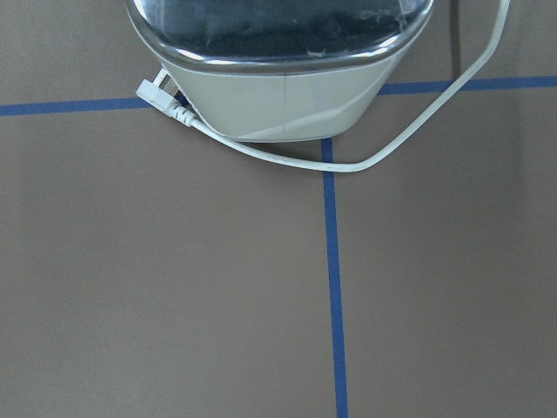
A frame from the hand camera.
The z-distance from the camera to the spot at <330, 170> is 360 mm.
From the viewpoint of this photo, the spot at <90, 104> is 374 mm away.
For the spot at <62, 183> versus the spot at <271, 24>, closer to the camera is the spot at <271, 24>.
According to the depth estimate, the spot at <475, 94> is 368 mm from the camera.
